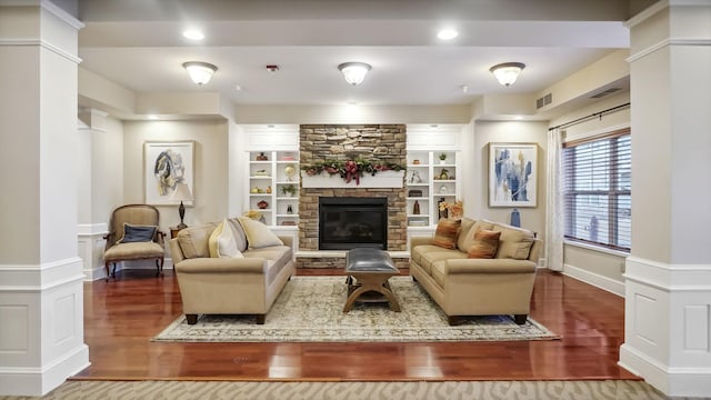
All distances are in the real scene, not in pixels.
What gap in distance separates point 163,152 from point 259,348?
4569 millimetres

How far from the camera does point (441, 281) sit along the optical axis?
3934 millimetres

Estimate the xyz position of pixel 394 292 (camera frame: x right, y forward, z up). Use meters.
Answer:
(0.51, 4.98, -1.20)

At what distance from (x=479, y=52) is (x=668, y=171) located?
7.68 feet

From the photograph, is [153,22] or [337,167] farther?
[337,167]

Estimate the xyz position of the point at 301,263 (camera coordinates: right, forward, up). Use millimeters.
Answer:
(-958, 6852, -1136)

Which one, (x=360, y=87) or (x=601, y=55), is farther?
(x=360, y=87)

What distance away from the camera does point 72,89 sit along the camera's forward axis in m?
2.86

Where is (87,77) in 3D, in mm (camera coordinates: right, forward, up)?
(-3462, 4973, 1584)

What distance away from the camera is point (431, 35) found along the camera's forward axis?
315 cm

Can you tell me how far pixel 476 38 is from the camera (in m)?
3.23

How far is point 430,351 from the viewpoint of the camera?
10.5 ft

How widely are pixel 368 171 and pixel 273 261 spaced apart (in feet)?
10.4

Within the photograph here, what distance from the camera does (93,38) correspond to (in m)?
3.17

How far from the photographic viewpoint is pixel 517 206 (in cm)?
666

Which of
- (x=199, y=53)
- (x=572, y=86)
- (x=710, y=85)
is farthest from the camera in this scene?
(x=572, y=86)

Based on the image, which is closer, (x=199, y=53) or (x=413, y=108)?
(x=199, y=53)

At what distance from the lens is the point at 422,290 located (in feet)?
16.7

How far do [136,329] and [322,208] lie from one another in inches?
156

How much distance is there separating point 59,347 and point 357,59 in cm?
382

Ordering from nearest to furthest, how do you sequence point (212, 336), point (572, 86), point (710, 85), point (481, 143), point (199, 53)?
1. point (710, 85)
2. point (212, 336)
3. point (199, 53)
4. point (572, 86)
5. point (481, 143)

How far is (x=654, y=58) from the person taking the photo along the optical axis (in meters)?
2.68

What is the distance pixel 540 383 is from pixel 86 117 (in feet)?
22.0
